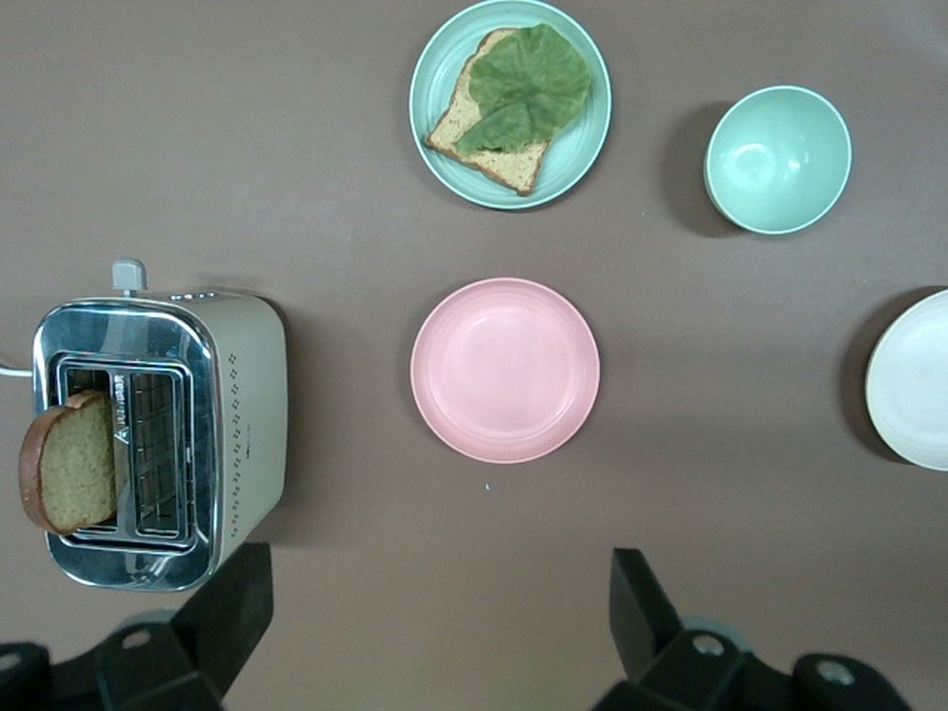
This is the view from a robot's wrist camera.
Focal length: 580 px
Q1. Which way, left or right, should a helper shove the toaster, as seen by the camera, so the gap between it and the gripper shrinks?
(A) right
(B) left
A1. A

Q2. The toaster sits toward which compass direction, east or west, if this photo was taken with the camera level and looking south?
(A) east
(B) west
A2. A

